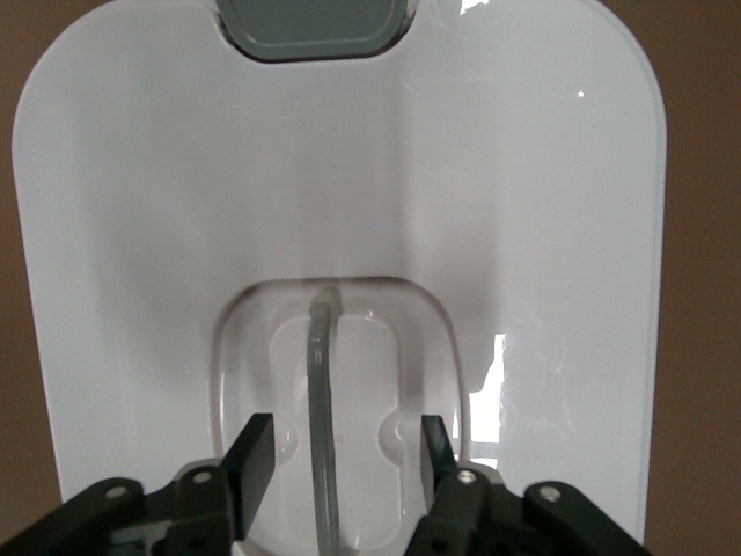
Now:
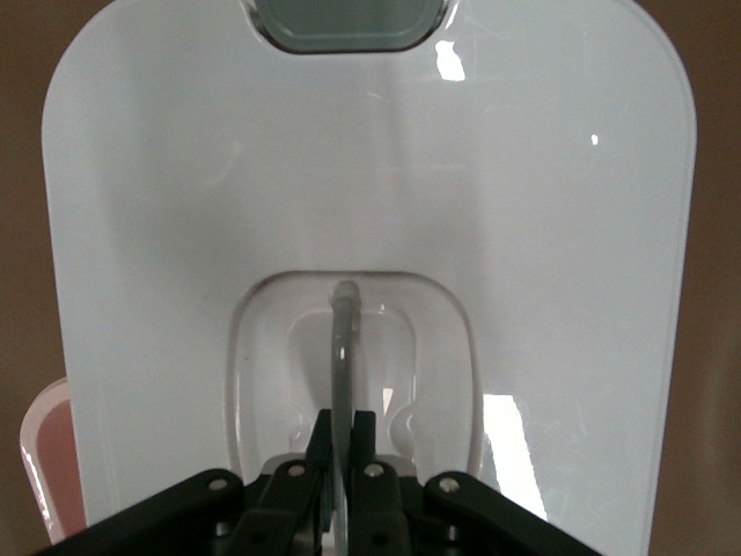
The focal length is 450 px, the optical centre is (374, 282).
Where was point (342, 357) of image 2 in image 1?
moved
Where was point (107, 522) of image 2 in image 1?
on the gripper
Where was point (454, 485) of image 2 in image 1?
on the gripper
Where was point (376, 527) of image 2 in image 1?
on the gripper
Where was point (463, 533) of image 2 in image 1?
on the gripper
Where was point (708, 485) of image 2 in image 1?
out of view
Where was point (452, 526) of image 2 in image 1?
on the gripper
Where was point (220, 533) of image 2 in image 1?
on the gripper
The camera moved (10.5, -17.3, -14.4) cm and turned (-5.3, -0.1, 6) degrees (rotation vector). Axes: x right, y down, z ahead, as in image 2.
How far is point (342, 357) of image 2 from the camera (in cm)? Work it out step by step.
In image 1: it moved, so can't triangulate
Depth by eye ≈ 15.9 cm
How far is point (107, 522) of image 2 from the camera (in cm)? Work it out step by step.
In image 1: it moves with the camera, so can't triangulate
Depth by eye ≈ 9.7 cm
